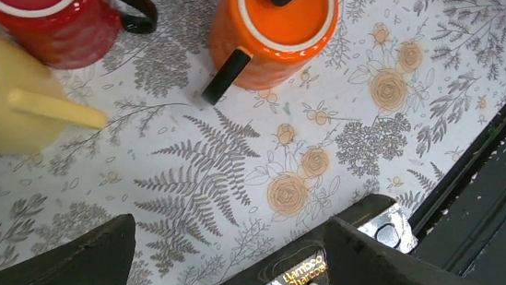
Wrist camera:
Q: If the orange mug is going to bump into the yellow cup by moving sideways, it has to move which way in the picture, right or left?
A: left
Q: Reading the image line by line, starting at the top like a page of text, which of the yellow cup or the orange mug comes later?
A: the yellow cup
Q: If a crop mistakenly cut the yellow cup out of the photo, which half was kept, left or right?
A: right
